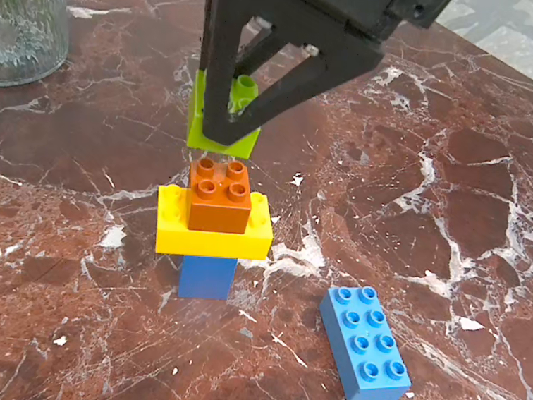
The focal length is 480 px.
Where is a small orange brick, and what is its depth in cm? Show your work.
Position in the image: (221, 190)
Opposite edges: (190, 192), (250, 197)
Apparent size = √((250 − 190)² + (197 − 192)²) = 60 px
True size ≈ 3.1 cm
Depth = focal length × true size ÷ apparent size = 480 × 3.1 ÷ 60 = 24.8 cm
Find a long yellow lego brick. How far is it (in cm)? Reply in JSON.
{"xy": [183, 243], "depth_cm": 26.1}
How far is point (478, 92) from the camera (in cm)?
54.0
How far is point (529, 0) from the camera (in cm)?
63.8
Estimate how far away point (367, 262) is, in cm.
34.5
